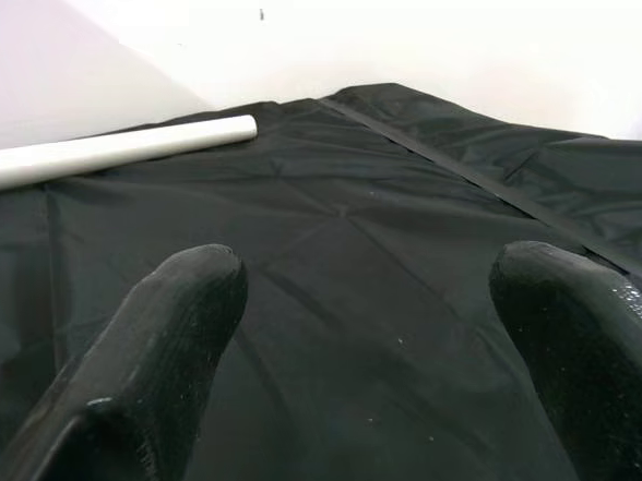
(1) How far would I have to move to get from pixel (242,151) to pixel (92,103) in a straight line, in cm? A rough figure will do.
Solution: Approximately 16cm
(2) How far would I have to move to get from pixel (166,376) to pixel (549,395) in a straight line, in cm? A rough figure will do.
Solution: Approximately 7cm
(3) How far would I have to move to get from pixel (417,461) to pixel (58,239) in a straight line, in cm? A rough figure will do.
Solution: Approximately 29cm
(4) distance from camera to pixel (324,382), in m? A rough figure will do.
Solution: Approximately 0.21m
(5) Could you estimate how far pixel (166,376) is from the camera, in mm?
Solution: Approximately 63mm
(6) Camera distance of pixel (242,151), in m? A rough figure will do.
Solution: Approximately 0.44m
